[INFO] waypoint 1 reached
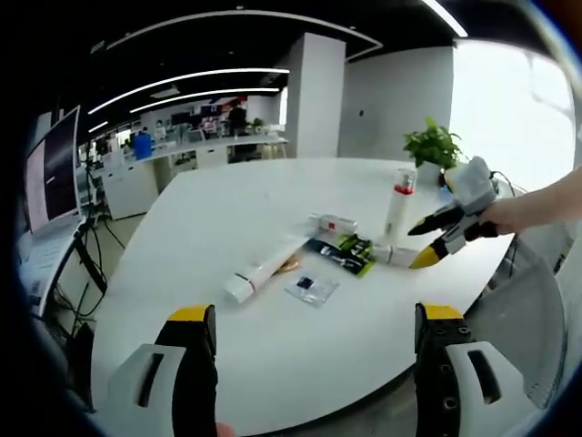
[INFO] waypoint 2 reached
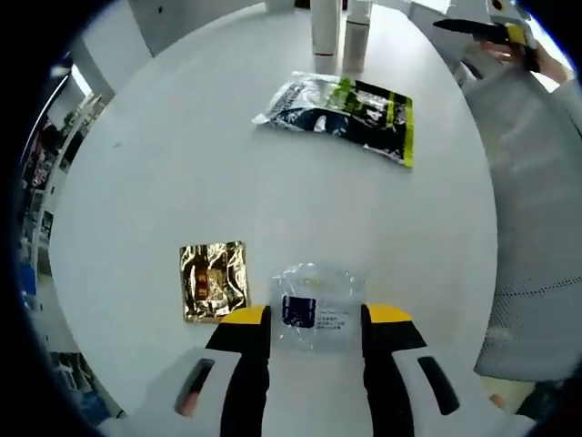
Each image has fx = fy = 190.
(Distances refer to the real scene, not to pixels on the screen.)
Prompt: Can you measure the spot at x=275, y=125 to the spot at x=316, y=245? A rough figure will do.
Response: 121 mm

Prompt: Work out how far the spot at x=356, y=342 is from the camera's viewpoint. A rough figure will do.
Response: 117 mm

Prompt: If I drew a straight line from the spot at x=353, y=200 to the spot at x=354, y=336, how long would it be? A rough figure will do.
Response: 102 mm

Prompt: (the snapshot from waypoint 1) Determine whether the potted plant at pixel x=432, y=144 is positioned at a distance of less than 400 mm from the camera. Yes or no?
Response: no

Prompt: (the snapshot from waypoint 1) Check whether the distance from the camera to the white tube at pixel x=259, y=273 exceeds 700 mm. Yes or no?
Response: no

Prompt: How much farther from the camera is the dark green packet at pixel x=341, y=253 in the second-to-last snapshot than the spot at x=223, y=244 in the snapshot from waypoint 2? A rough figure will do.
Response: 232 mm

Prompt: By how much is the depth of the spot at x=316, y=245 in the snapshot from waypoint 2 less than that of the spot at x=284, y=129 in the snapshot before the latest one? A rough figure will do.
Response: 2749 mm

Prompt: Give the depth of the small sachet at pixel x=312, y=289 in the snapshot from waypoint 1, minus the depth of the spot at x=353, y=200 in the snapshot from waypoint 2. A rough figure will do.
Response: 148 mm

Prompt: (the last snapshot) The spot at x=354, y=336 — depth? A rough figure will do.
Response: 118 mm

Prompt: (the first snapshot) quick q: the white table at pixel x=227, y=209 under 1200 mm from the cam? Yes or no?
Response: yes

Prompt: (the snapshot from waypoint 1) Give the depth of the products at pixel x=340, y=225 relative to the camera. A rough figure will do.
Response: 428 mm

